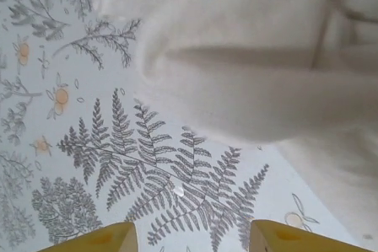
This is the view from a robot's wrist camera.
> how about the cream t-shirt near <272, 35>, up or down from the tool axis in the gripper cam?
up
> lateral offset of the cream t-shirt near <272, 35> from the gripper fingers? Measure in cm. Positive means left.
-4.1
